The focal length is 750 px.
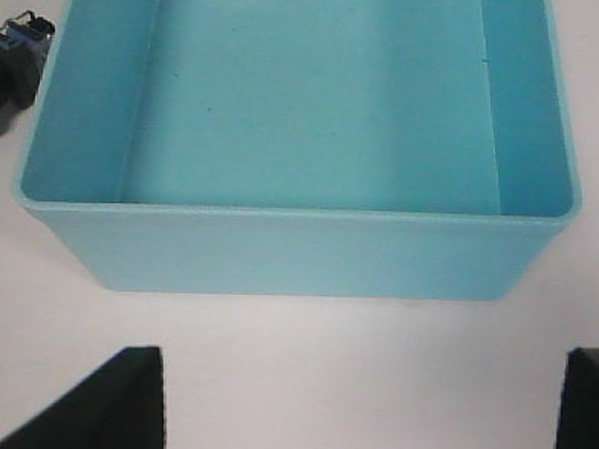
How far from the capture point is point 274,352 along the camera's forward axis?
0.39 metres

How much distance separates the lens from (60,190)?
360mm

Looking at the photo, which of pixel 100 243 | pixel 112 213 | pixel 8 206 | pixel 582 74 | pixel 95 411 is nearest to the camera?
pixel 95 411

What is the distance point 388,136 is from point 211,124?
10.6 cm

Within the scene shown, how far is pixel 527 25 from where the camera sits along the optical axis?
39.0 centimetres

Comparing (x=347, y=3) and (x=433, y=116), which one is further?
(x=347, y=3)

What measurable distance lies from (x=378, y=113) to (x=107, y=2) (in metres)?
0.16

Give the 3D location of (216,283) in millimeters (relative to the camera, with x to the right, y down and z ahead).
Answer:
(-42, 30, 392)

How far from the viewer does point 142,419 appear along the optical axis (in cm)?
10.7

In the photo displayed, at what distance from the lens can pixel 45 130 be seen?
13.50 inches

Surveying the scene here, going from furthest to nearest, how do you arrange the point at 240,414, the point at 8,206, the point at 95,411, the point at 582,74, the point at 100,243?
the point at 582,74 → the point at 8,206 → the point at 240,414 → the point at 100,243 → the point at 95,411

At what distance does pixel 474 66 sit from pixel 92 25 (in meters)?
0.23

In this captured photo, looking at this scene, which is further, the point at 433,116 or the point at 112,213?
the point at 433,116

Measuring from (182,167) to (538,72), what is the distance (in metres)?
0.20

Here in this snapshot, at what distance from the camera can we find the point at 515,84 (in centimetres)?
40.6

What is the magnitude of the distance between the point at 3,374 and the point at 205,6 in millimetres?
258

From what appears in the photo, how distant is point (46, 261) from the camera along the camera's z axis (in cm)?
42.1

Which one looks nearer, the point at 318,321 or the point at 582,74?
the point at 318,321

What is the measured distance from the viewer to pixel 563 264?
409mm

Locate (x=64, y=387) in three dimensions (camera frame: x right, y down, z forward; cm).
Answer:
(-11.5, 8.0, 38.6)

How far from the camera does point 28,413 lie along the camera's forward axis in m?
0.38

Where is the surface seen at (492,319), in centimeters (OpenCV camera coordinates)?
(10.3, 5.1, 39.5)

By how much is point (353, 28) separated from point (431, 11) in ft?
0.18
